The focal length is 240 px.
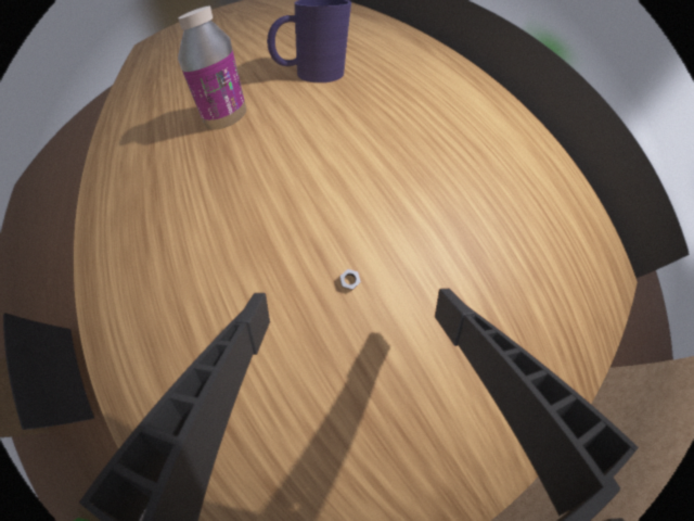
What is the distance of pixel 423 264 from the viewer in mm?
185

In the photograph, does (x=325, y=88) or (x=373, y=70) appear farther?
(x=373, y=70)

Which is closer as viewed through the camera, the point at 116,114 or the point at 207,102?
the point at 207,102

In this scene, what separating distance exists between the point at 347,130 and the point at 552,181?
0.292 meters

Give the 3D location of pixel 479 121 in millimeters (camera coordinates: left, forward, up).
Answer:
(-184, 263, 193)

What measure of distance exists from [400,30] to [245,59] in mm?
364

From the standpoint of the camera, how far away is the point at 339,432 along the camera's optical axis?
13.9 centimetres

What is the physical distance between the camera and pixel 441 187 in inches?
8.35

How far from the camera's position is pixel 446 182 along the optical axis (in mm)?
215

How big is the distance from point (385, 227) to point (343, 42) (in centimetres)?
23.9

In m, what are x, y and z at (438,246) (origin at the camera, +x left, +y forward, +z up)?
(-0.076, 0.191, 0.011)

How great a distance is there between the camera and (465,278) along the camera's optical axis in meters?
0.184

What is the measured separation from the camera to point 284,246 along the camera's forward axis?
0.590 ft

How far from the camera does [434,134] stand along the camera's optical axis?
0.238 m

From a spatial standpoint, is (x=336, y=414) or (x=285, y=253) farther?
(x=285, y=253)

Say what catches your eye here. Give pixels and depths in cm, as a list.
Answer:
- nut (349, 274): 17.3 cm
- bottle (210, 70): 14.8 cm
- mug (316, 39): 19.4 cm

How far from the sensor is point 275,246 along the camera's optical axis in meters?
0.179

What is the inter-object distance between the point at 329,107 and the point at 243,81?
14.6 cm
